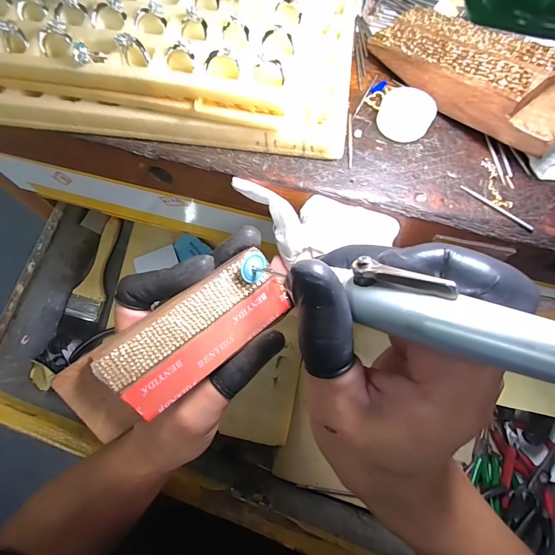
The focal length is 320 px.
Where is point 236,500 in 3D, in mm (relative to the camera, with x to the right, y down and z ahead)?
(-39, 213, 304)

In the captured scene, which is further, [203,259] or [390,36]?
[390,36]

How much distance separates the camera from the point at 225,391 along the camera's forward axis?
185 millimetres

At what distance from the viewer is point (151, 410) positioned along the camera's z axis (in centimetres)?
16.7

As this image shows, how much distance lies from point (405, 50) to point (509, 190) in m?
0.106

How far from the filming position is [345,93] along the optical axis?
0.212m

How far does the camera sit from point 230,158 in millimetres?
199

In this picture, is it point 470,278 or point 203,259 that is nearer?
point 470,278

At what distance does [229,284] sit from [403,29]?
0.199 meters

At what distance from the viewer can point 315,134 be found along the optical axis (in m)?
0.191

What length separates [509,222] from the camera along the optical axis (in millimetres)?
179

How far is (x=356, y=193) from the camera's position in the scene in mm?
189

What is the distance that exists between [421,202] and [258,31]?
0.136 metres

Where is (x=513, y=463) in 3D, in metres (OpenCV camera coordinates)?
(0.254, 0.199, 0.342)

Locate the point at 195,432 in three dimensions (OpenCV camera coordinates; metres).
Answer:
(-0.047, 0.089, 0.183)

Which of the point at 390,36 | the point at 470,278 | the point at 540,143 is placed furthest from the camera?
the point at 390,36

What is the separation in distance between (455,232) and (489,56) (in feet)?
0.325

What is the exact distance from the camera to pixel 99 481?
0.779 ft

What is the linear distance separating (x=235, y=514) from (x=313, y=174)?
0.311 metres

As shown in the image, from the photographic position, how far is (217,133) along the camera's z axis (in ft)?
0.630

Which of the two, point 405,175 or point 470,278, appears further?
point 405,175

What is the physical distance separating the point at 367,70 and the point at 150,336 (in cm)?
22.4

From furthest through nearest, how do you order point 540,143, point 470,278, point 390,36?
point 390,36
point 540,143
point 470,278
